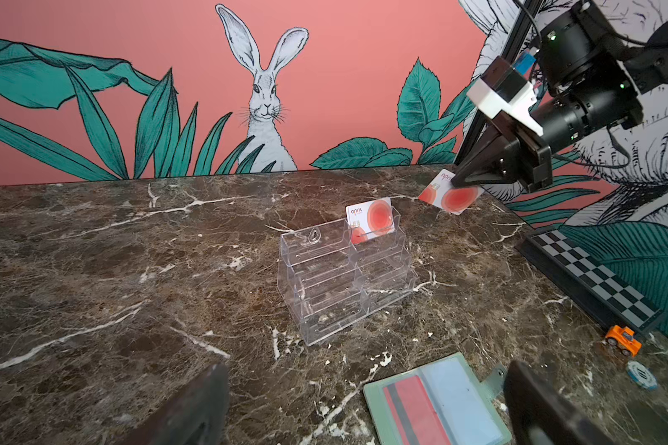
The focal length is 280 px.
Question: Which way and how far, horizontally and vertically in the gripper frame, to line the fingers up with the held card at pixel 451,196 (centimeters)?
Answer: Shift 12.9 cm right and 6.8 cm down.

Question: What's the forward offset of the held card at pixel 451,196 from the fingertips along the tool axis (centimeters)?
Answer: About 30.4 cm along the axis.

